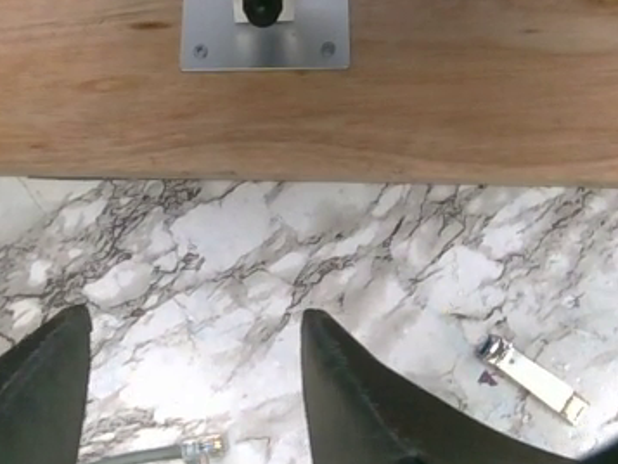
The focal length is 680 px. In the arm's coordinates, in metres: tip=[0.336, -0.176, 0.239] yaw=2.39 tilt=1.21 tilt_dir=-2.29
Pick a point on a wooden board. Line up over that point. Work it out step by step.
Wooden board: pixel (499, 70)
Where the gripper would land: (246, 411)
Offset right in the picture ≈ 0.149 m
Offset up in the picture ≈ 0.186 m
Picture right, in the arm's axes = (cos(yaw), sin(yaw)) = (cos(2.39), sin(2.39)) = (-0.731, 0.683)
Picture up, in the arm's axes = (-sin(yaw), cos(yaw)) = (-0.683, -0.731)
Move = offset right × picture right + offset up × picture up = 0.149 × (-0.731, 0.683) + 0.186 × (-0.683, -0.731) = (-0.236, -0.034) m
Target = tip + move = (0.336, -0.176) + (-0.236, -0.034) = (0.100, -0.210) m
Distance to move = √((-0.236)² + (-0.034)²) = 0.238 m
Lined up before moving (within 0.02 m)? 0.238 ≥ 0.02, so no
